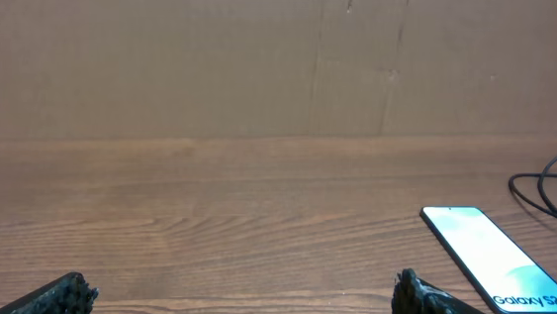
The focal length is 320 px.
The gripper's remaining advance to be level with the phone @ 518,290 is 0.150 m.
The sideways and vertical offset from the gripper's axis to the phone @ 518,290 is 0.255 m right and 0.154 m down.
